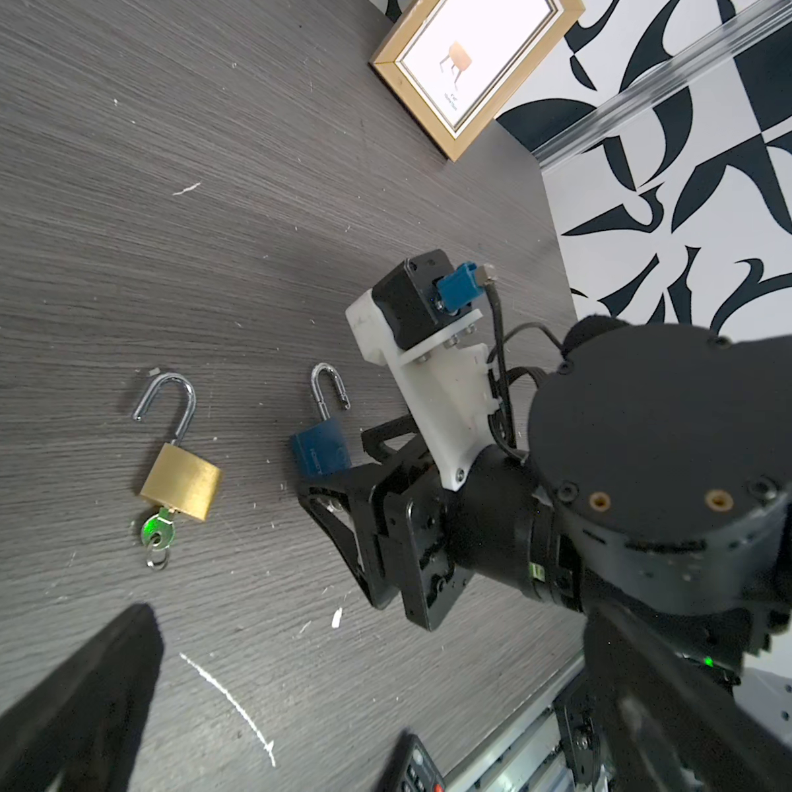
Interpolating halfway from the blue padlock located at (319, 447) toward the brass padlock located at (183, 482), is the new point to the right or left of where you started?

left

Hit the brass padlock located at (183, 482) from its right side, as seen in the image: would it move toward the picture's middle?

no

